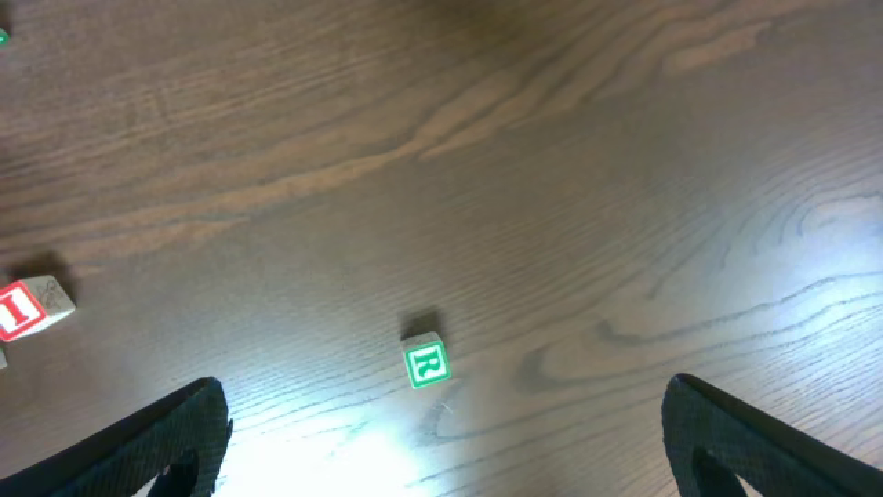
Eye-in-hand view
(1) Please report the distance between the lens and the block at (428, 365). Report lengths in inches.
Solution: 13.1
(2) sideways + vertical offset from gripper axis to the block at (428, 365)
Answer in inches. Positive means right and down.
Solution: -0.3, 5.8
